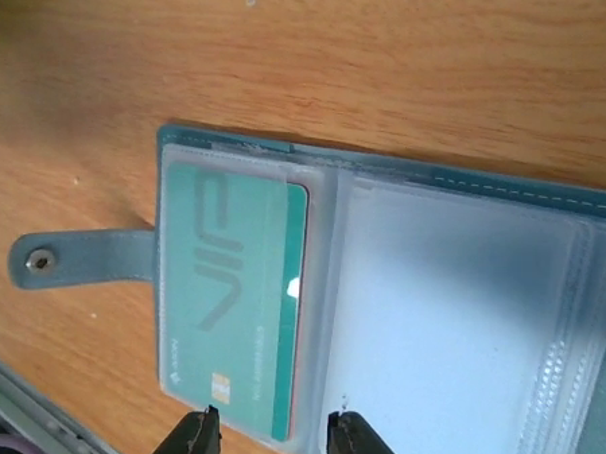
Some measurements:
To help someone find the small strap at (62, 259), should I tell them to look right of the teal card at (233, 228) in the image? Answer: no
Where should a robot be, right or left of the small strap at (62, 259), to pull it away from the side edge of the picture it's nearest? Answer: right
